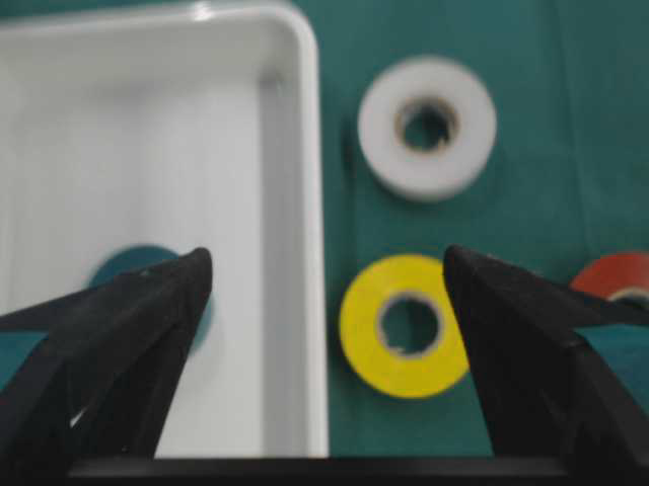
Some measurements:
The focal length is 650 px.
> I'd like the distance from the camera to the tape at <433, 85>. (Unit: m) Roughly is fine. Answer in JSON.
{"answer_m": 0.37}
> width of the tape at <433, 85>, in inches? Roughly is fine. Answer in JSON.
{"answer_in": 3}
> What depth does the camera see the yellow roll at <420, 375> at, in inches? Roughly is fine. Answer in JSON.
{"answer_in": 13}
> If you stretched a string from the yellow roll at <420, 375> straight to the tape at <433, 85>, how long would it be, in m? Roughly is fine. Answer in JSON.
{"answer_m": 0.16}
